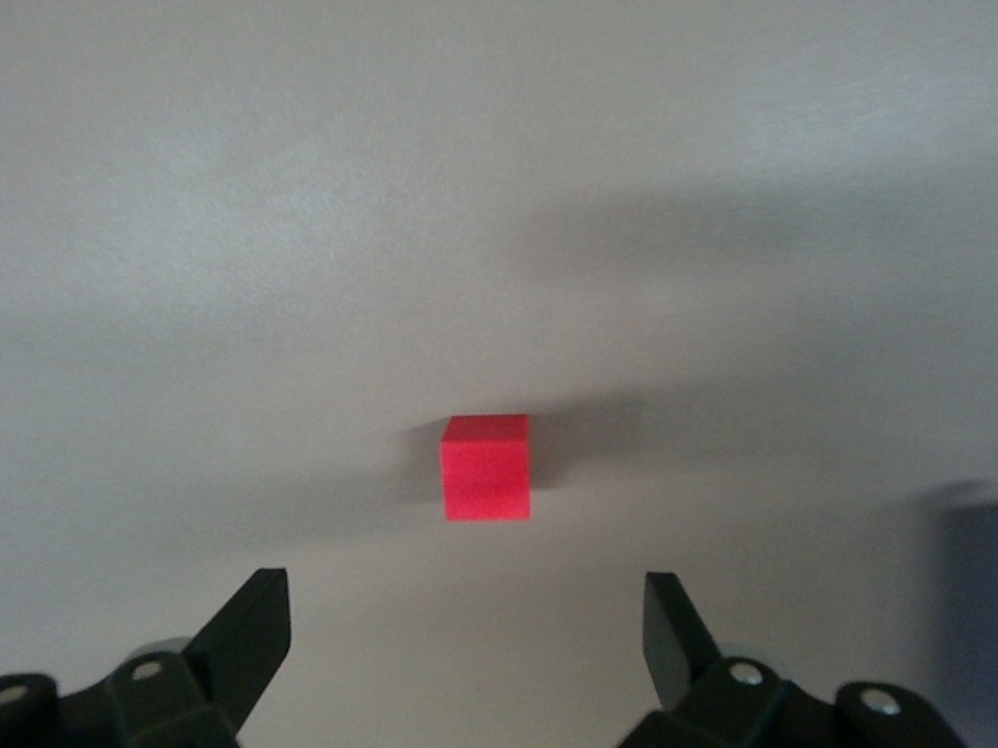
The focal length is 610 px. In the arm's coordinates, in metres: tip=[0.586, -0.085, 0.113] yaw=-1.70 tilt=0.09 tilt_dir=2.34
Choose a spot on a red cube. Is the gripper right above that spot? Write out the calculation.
Red cube: at (484, 448)
Where the gripper would land: (486, 513)
Offset right in the image ~ -0.001 m
Offset up in the image ~ 0.027 m
Image right, in the arm's axes = (cos(yaw), sin(yaw)) = (cos(-1.70), sin(-1.70)) = (-0.129, -0.992)
Image up, in the arm's axes = (-sin(yaw), cos(yaw)) = (0.992, -0.129)
Move = offset right * image right + offset up * image up = -0.001 * (-0.129, -0.992) + 0.027 * (0.992, -0.129) = (0.027, -0.002) m
Goal = tip + move = (0.586, -0.085) + (0.027, -0.002) = (0.613, -0.087) m
Distance to move = sqrt(0.027**2 + (-0.002)**2) = 0.027 m
Lined up (within 0.02 m)? 0.027 >= 0.02, so no
